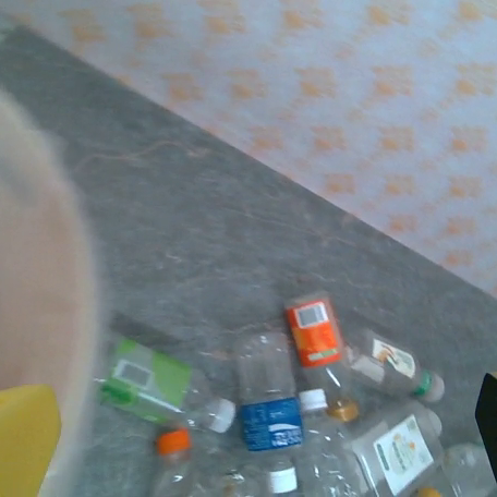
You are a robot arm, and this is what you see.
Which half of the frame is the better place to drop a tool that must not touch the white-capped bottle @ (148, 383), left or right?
right
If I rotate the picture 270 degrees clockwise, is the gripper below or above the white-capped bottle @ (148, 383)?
above
